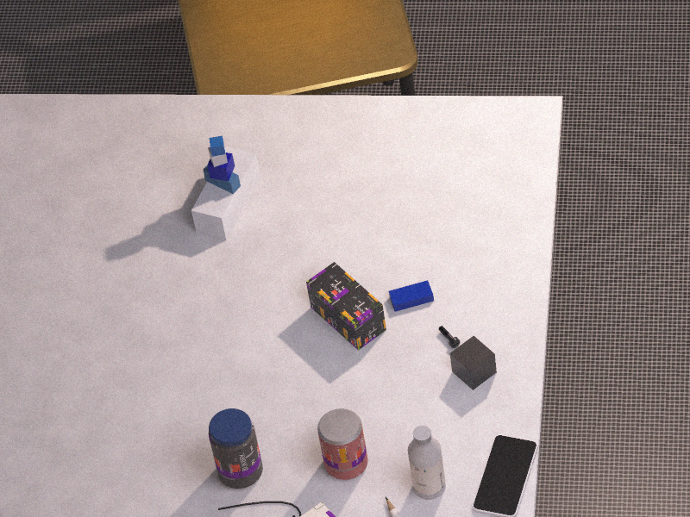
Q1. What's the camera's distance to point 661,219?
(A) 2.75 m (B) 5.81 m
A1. (B) 5.81 m

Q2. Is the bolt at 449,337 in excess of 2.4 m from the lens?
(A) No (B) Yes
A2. (B) Yes

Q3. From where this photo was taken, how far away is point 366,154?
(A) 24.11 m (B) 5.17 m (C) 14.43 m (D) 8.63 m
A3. (B) 5.17 m

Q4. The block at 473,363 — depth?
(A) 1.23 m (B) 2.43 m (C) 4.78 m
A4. (C) 4.78 m

